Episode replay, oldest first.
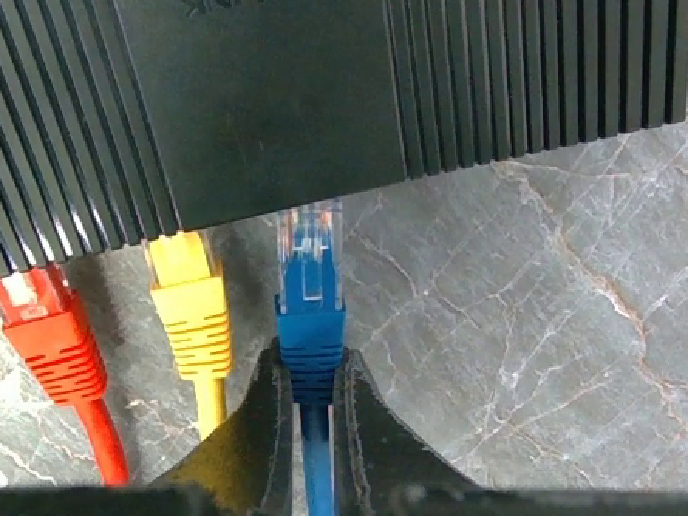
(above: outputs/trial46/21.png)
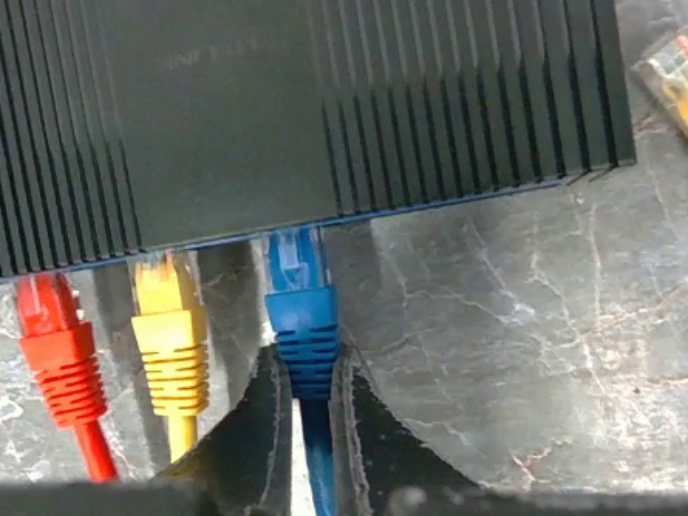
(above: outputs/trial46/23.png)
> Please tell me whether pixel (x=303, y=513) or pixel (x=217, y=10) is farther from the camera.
Pixel (x=303, y=513) is the farther one.
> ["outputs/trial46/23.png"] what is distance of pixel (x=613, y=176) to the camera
Looks like 0.138 m.
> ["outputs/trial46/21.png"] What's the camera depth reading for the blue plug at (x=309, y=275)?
About 0.123 m from the camera.
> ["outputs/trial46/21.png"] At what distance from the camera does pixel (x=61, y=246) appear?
0.109 m, roughly.
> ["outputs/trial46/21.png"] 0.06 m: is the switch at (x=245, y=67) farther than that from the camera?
Yes.
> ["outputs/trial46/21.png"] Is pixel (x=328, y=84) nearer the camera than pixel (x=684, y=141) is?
Yes.
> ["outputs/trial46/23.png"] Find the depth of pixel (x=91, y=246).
That's 0.117 m.
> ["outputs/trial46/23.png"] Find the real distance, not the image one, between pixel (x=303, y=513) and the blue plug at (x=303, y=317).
Around 0.057 m.
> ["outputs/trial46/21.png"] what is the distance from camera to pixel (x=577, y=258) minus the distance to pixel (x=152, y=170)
My estimate is 0.051 m.
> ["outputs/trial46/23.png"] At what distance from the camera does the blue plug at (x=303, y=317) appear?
Roughly 0.129 m.
